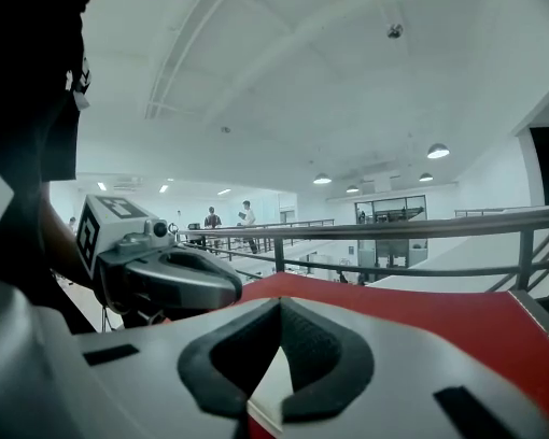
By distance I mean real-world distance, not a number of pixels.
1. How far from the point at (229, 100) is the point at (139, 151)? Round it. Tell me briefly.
Roughly 8ft.
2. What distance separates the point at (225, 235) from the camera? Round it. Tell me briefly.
It's about 5ft away.
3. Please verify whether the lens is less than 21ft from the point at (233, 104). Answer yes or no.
Yes
